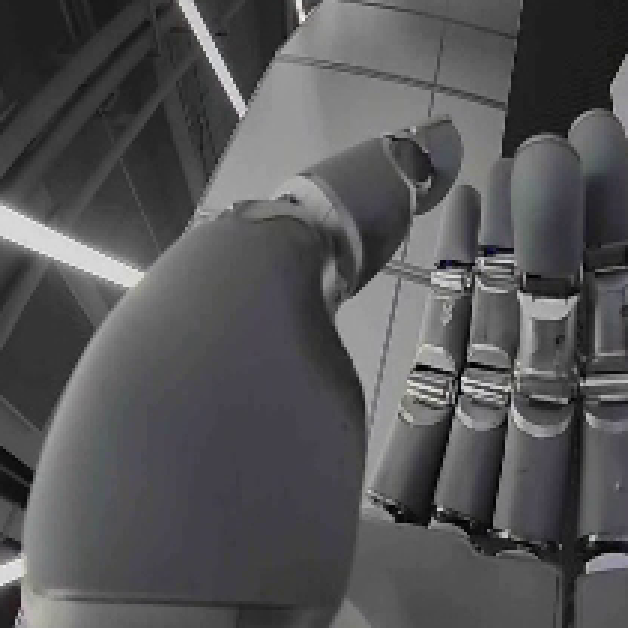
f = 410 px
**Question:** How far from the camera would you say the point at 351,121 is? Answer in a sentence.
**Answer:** Looking through the camera, the point at 351,121 is about 172.5 centimeters away.

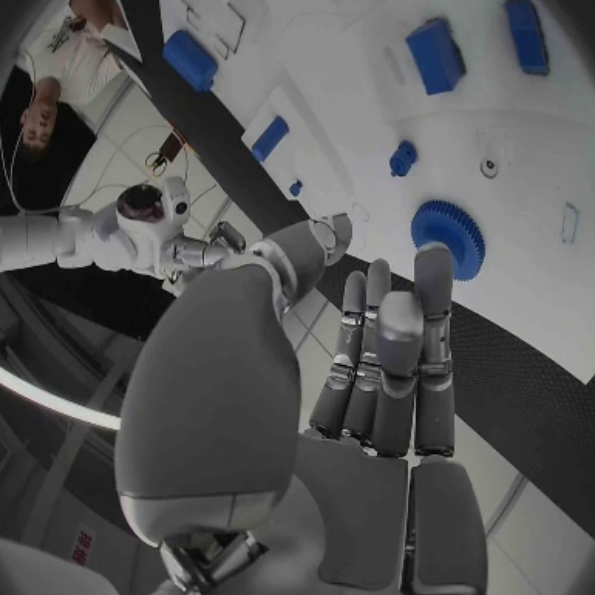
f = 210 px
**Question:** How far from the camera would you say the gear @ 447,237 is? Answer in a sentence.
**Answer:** Looking through the camera, the gear @ 447,237 is about 11.4 centimeters away.

